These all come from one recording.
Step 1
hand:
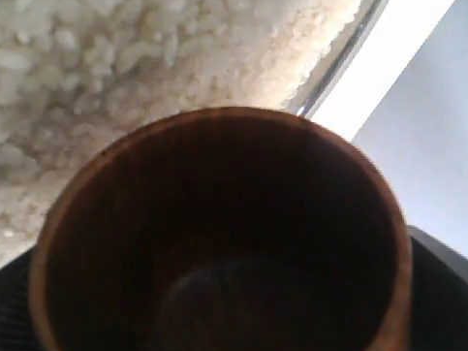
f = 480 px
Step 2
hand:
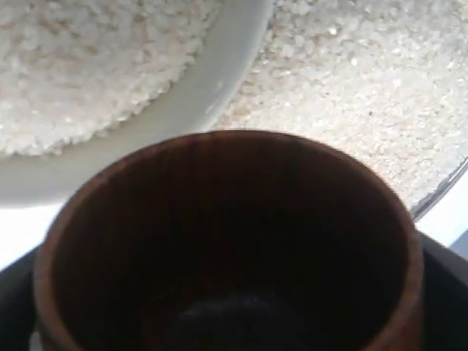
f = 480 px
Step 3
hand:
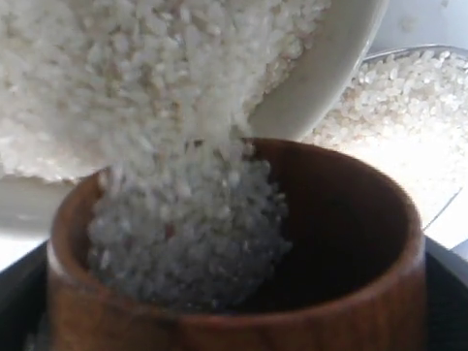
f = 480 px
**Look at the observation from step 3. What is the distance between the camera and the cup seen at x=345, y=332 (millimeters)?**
Around 72 millimetres

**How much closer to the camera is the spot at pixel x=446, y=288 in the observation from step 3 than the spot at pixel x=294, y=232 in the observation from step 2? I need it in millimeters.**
35 millimetres

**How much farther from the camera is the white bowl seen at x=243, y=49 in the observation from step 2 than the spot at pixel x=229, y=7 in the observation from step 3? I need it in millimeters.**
37 millimetres

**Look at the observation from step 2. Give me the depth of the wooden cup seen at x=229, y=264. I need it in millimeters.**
Around 131 millimetres

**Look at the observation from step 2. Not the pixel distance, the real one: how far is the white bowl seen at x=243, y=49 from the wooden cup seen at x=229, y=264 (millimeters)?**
Around 68 millimetres

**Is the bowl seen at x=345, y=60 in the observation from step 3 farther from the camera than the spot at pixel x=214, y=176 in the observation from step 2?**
Yep

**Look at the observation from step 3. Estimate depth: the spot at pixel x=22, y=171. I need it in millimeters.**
Around 127 millimetres

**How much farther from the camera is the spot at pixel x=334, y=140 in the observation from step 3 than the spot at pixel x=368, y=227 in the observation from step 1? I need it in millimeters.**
72 millimetres

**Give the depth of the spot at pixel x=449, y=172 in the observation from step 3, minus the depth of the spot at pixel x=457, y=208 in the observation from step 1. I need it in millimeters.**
-278 millimetres

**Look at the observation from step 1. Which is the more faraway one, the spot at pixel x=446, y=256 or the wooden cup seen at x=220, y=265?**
The wooden cup seen at x=220, y=265

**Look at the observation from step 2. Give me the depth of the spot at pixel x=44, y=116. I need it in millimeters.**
Around 148 millimetres

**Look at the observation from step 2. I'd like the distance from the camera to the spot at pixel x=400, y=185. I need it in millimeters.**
Around 294 millimetres

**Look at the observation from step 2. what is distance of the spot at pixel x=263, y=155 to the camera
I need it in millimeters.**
Around 115 millimetres

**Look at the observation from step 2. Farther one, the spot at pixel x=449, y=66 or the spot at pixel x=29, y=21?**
The spot at pixel x=449, y=66

